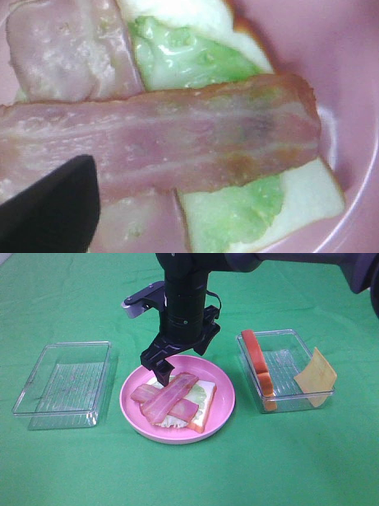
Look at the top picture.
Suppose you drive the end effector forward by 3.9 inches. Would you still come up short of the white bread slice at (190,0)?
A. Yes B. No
B. No
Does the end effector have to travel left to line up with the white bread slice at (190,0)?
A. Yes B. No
A. Yes
